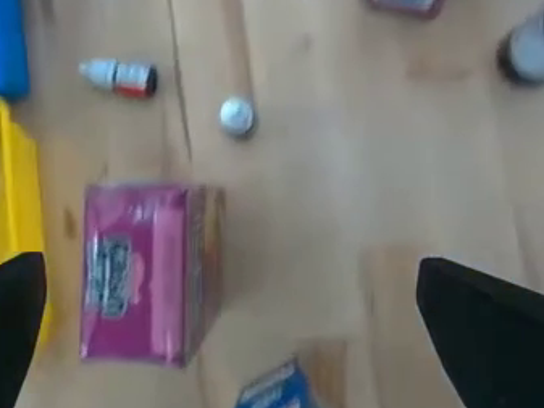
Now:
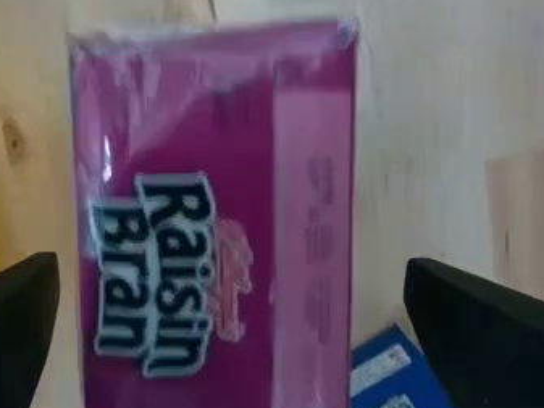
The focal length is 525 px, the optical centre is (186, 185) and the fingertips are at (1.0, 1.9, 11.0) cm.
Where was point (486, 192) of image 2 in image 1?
[356, 269]
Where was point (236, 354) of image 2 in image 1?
[137, 309]
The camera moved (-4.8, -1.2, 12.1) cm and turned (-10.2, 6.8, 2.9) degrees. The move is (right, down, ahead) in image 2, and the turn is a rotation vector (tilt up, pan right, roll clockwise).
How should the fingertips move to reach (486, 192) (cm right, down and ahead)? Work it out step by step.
In image 1: (356, 269)
Lens distortion: small
With the camera's turn undone = (356, 269) rotated by (10.2, -6.8, -2.9) degrees = (289, 167)
Shift in x = 289 − 486 = -197 px
Pixels from centre = 289 − 186 = 103 px
Depth = (focal length × move right − pixels from centre × move ahead) / shift = (525 × (-4.8) − 103 × 12.1) / (-197) = (-2520 − 1246.3) / (-197) = -3766.3 / (-197) = 19.1 cm
Right of the camera = (x − centre x) × depth / focal length = (486 − 186) × 19.1 / 525 = 10.9 cm
Down from the camera = (y − centre y) × depth / focal length = (192 − 185) × 19.1 / 525 = 0.3 cm
Offset = (right, down, depth) − fingertips = (10.9, 0.3, 19.1) − (1.0, 1.9, 11.0) = (9.9, -1.6, 8.1) cm
If I closed now, would that point be between the fingertips? no
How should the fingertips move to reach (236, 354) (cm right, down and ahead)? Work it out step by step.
In image 1: (137, 309)
Lens distortion: small
With the camera's turn undone = (137, 309) rotated by (10.2, -6.8, -2.9) degrees = (79, 218)
Shift in x = 79 − 236 = -157 px
Pixels from centre = 79 − 186 = -107 px
Depth = (focal length × move right − pixels from centre × move ahead) / shift = (525 × (-4.8) − (-107) × 12.1) / (-157) = (-2520 − (-1294.7)) / (-157) = -1225.3 / (-157) = 7.8 cm
Right of the camera = (x − centre x) × depth / focal length = (236 − 186) × 7.8 / 525 = 0.7 cm
Down from the camera = (y − centre y) × depth / focal length = (354 − 185) × 7.8 / 525 = 2.5 cm
Offset = (right, down, depth) − fingertips = (0.7, 2.5, 7.8) − (1.0, 1.9, 11.0) = (-0.3, 0.6, -3.2) cm
If I closed now, would that point be between the fingertips? maybe
